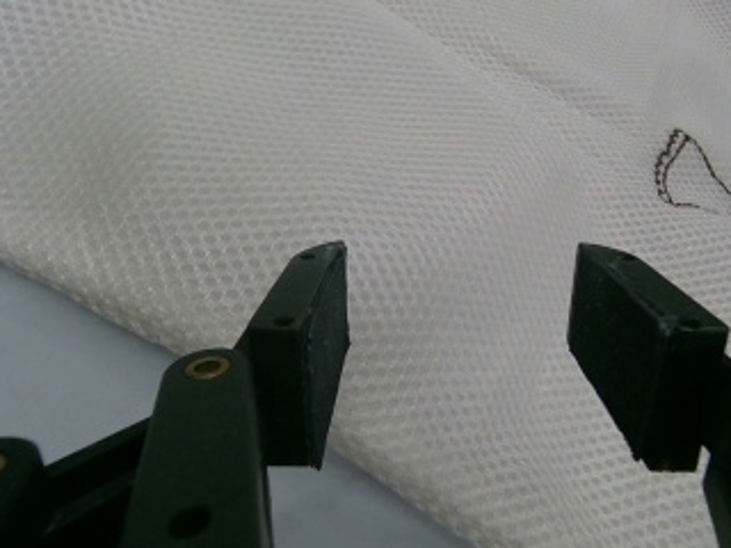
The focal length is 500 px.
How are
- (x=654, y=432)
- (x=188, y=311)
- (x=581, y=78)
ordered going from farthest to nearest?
1. (x=581, y=78)
2. (x=188, y=311)
3. (x=654, y=432)

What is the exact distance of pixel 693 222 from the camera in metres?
0.216

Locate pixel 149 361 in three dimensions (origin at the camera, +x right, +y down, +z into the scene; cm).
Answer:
(-6.1, 2.5, 14.6)

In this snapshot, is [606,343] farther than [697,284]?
No

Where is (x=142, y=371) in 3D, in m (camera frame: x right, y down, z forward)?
(-0.062, 0.027, 0.145)

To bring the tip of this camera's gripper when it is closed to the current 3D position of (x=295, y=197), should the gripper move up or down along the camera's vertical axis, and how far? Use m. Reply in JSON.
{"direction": "up", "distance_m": 0.028}

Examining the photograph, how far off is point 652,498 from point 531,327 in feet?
0.225

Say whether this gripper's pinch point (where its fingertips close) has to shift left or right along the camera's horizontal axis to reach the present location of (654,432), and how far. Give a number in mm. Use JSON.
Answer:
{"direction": "right", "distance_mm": 25}

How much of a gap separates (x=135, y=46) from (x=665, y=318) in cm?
19.4

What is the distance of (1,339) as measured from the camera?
0.463 feet

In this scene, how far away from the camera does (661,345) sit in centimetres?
7.1

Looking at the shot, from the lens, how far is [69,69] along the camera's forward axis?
17.5 centimetres

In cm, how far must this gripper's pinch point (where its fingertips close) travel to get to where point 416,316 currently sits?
5.5

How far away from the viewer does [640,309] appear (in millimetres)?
77

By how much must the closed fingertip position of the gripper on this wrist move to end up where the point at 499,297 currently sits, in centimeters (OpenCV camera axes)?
(2.9, 0.7, 6.8)

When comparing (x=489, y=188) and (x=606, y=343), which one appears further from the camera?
(x=489, y=188)

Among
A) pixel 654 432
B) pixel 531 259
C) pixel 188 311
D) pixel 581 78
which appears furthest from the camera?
pixel 581 78

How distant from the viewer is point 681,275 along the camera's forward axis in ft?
0.666

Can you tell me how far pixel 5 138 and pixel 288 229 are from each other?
3.52 inches

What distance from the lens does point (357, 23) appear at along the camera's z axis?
0.216m

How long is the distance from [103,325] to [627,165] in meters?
0.222

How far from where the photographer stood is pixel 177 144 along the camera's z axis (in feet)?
0.556

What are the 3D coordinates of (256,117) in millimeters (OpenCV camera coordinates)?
(-39, -57, 186)

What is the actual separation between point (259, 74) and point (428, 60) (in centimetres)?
7.5

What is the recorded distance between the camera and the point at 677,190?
8.85 inches

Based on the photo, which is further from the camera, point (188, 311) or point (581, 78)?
point (581, 78)

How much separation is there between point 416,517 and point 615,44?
26.0cm
